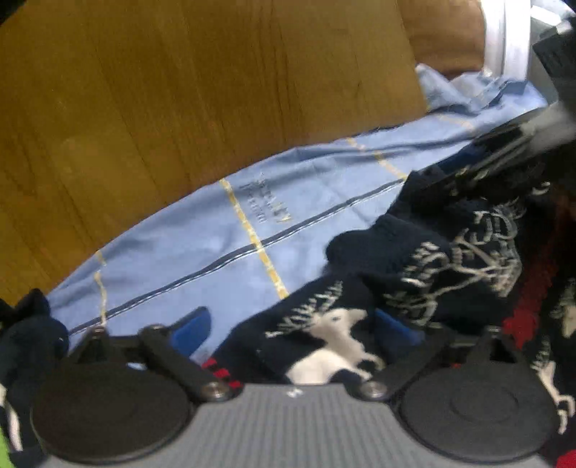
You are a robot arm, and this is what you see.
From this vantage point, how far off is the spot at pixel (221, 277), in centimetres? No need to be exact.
Around 17cm
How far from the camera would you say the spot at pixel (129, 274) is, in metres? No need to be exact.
Around 0.18m
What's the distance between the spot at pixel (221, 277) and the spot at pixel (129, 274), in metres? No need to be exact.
Around 0.08m
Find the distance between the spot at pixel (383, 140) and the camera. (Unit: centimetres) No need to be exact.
Around 25cm
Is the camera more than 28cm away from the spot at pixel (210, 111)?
Nope
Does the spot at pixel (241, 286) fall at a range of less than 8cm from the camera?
Nope
